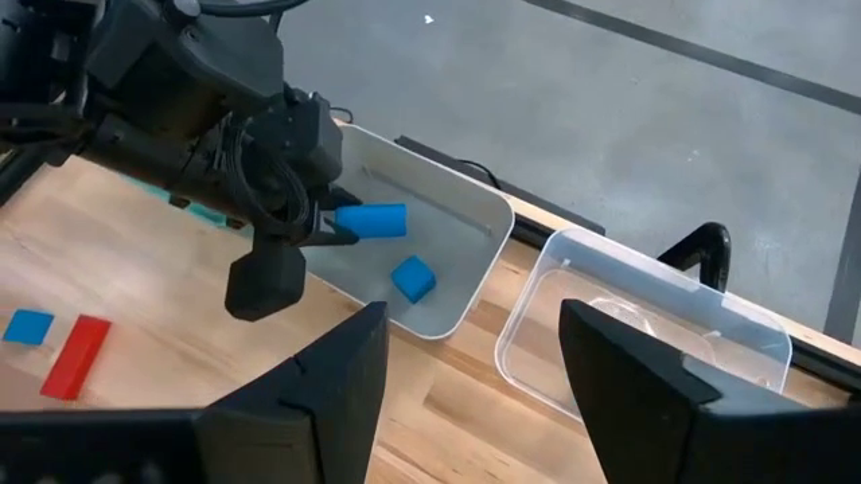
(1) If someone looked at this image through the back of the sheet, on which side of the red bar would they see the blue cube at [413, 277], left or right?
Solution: left
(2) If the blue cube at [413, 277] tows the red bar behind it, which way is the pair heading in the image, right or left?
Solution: right
